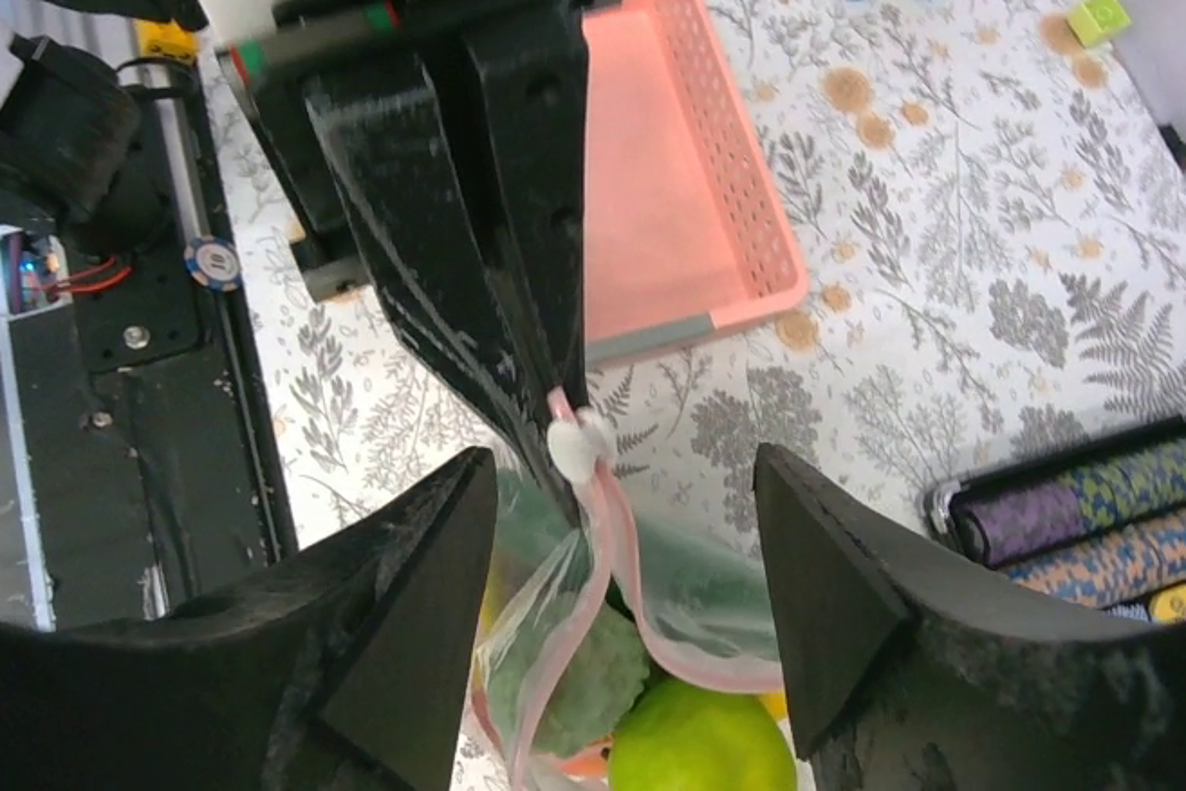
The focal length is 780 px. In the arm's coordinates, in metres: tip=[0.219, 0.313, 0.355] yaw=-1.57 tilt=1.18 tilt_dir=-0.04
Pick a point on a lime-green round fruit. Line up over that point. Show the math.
Lime-green round fruit: at (697, 737)
Going straight down, the gripper lands at: (609, 494)
Gap right in the picture ≈ 0.043 m
Gap up in the picture ≈ -0.072 m
Picture right, in the arm's axes = (cos(yaw), sin(yaw)) = (cos(-1.57), sin(-1.57)) = (0.001, -1.000)
Picture up, in the arm's axes = (-sin(yaw), cos(yaw)) = (1.000, 0.001)
Move = gap right × picture right + gap up × picture up = 0.043 × (0.001, -1.000) + (-0.072) × (1.000, 0.001) = (-0.072, -0.043) m
Target = tip + move = (0.219, 0.313) + (-0.072, -0.043) = (0.147, 0.270) m
Distance to move = √((-0.072)² + (-0.043)²) = 0.084 m
Already lined up (within 0.02 m)? 0.084 ≥ 0.02, so no
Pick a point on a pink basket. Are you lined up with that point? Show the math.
Pink basket: at (692, 257)
Going straight down, the gripper lands at: (609, 494)
Gap right in the picture ≈ 0.076 m
Gap up in the picture ≈ 0.211 m
Picture right, in the arm's axes = (cos(yaw), sin(yaw)) = (cos(-1.57), sin(-1.57)) = (0.001, -1.000)
Picture up, in the arm's axes = (-sin(yaw), cos(yaw)) = (1.000, 0.001)
Move = gap right × picture right + gap up × picture up = 0.076 × (0.001, -1.000) + 0.211 × (1.000, 0.001) = (0.211, -0.076) m
Target = tip + move = (0.219, 0.313) + (0.211, -0.076) = (0.430, 0.237) m
Distance to move = √(0.211² + (-0.076)²) = 0.224 m
Lined up (within 0.02 m)? 0.224 ≥ 0.02, so no
